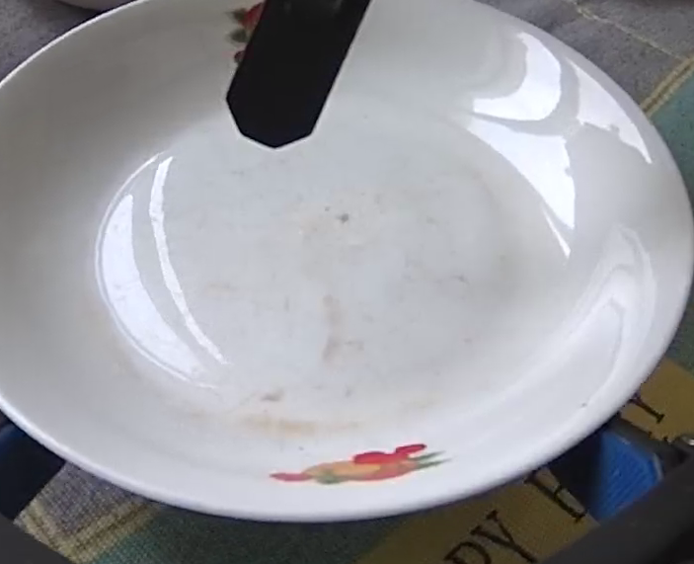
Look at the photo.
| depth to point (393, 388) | 0.15 meters. |
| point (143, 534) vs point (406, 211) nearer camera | Point (143, 534). |
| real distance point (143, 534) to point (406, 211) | 0.10 meters. |
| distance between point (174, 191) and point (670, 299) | 0.12 meters. |
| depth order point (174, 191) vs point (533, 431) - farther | Point (174, 191). |
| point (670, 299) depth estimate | 0.13 meters. |
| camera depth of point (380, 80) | 0.21 meters. |
